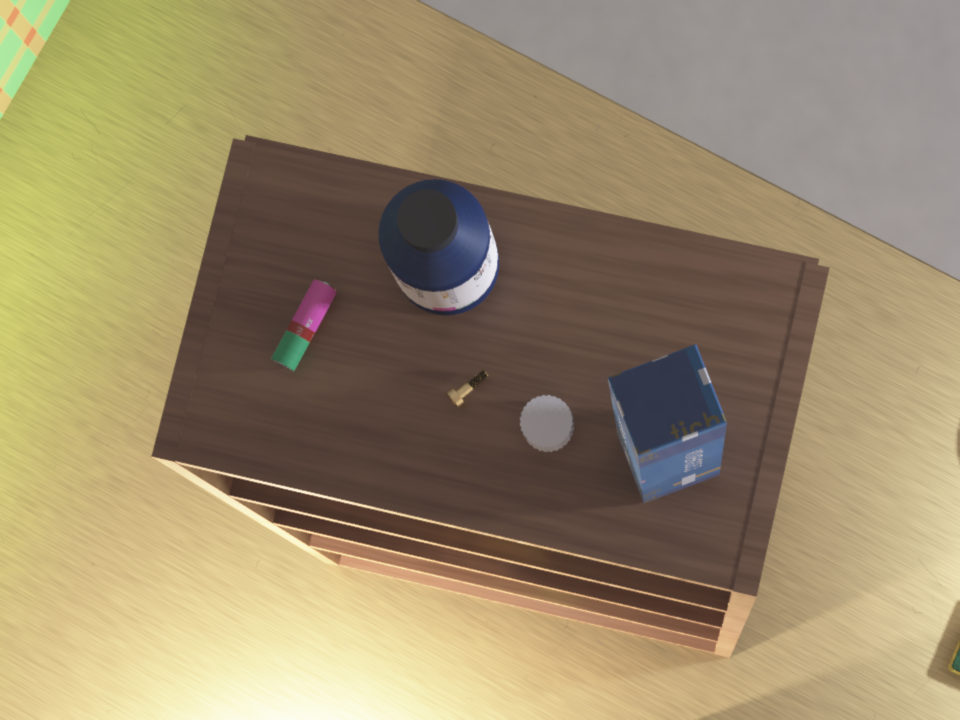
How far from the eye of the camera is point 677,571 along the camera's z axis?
1377 millimetres

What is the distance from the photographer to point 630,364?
4.581ft

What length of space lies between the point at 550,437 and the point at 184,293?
2.733 feet

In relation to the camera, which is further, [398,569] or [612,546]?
[398,569]

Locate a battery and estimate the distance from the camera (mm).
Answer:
(304, 324), 1399 mm

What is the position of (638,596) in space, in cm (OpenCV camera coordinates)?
(10.6, 15.8, 172.3)

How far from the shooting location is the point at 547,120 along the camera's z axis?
2.151m

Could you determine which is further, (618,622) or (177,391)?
(618,622)

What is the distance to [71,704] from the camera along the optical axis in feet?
6.899

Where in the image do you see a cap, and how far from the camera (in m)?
(547, 423), 1.375 m

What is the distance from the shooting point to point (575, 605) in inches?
74.74

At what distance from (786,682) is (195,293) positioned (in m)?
0.813

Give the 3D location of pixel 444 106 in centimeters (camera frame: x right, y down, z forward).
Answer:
(-3.0, -21.2, 215.9)

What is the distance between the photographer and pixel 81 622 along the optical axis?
2113 mm

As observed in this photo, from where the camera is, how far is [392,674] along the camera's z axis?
2.087m

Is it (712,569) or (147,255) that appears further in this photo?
(147,255)

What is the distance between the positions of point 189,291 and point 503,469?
808mm

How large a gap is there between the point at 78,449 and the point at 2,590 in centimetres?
13.1

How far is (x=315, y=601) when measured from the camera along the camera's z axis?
2.101 m
